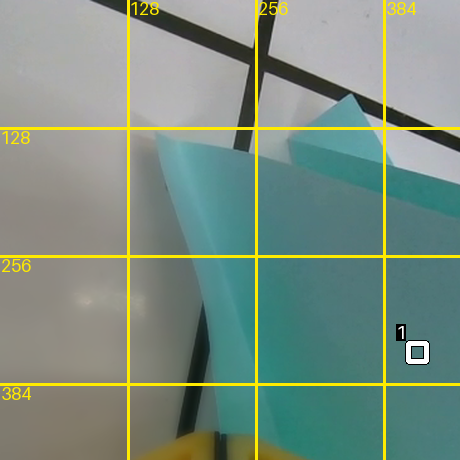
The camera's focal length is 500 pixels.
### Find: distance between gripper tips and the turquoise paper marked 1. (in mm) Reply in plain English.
Distance from the fingertips to the turquoise paper marked 1: 65 mm.

